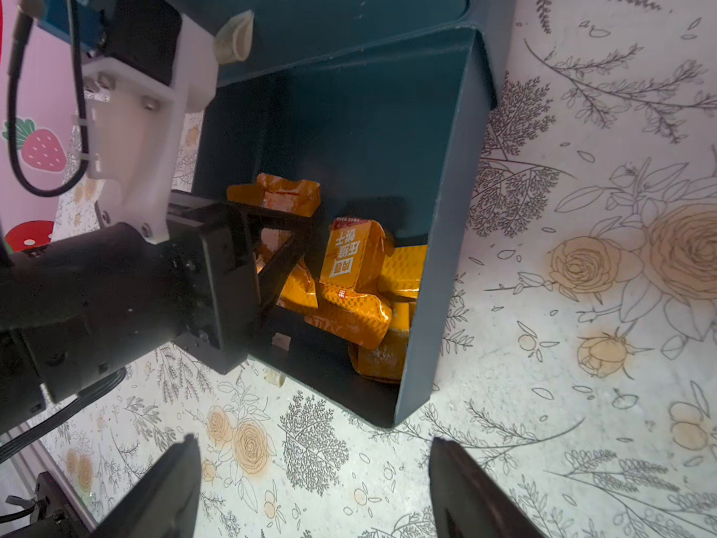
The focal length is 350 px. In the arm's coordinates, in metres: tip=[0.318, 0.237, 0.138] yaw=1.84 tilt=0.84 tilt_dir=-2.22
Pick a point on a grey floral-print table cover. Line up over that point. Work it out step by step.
Grey floral-print table cover: at (625, 377)
Where the gripper would land: (410, 411)
Error right in the image ~ 0.084 m
Error up in the image ~ 0.015 m
Image right, in the arm's axes = (cos(yaw), sin(yaw)) = (cos(1.84), sin(1.84)) = (-0.266, 0.964)
Image up, in the arm's axes = (-sin(yaw), cos(yaw)) = (-0.964, -0.266)
Move = error right * image right + error up * image up = 0.084 * (-0.266, 0.964) + 0.015 * (-0.964, -0.266) = (-0.037, 0.077) m
New position = tip + move = (0.318, 0.237) + (-0.037, 0.077) = (0.281, 0.314) m
Length of the move = sqrt((-0.037)**2 + 0.077**2) = 0.085 m
Lined up before the move (within 0.02 m)? 0.085 >= 0.02, so no
